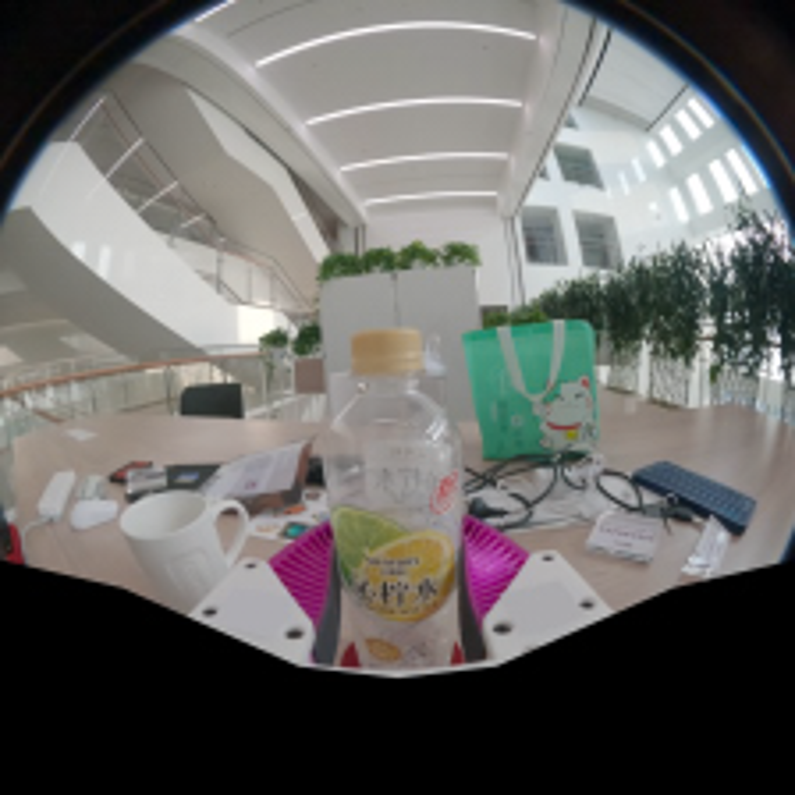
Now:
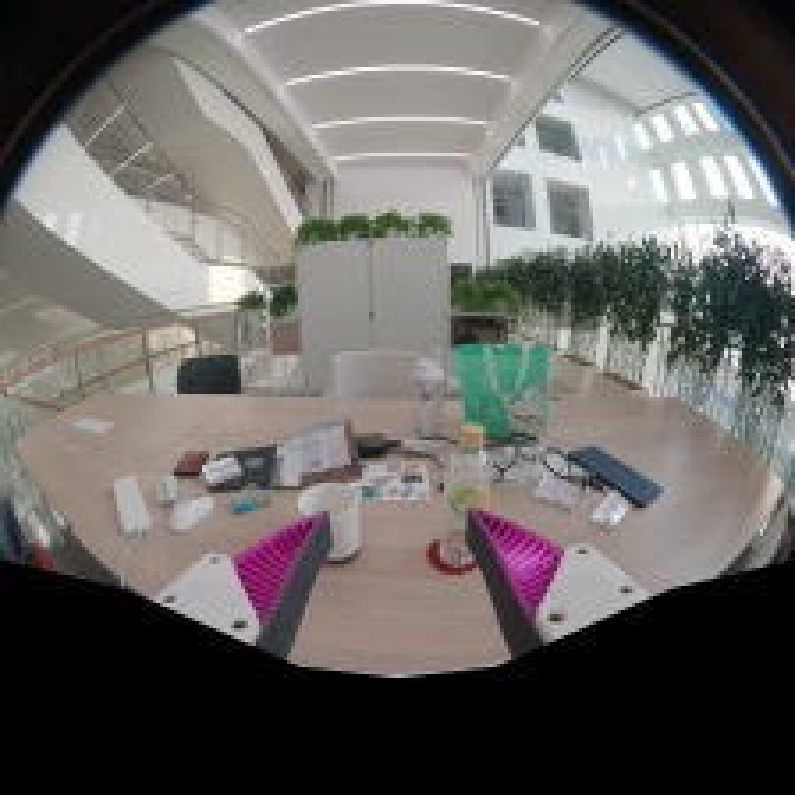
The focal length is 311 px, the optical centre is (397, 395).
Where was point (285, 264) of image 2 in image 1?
[319, 309]
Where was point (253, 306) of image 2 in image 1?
[277, 344]
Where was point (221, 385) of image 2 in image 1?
[222, 409]
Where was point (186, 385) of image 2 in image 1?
[188, 408]
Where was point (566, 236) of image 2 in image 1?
[597, 267]
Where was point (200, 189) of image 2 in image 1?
[231, 232]
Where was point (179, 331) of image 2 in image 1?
[210, 371]
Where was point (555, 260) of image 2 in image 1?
[589, 286]
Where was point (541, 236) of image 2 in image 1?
[573, 269]
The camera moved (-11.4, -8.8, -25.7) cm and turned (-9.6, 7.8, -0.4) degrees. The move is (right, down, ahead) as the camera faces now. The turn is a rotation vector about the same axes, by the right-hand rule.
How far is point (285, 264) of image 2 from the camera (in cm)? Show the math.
Same point in image 1: (319, 309)
Lens distortion: too large to triangulate
Depth by eye ≈ 674.8 cm
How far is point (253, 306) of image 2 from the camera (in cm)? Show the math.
Same point in image 1: (277, 344)
Lens distortion: too large to triangulate
Depth by eye ≈ 317.3 cm
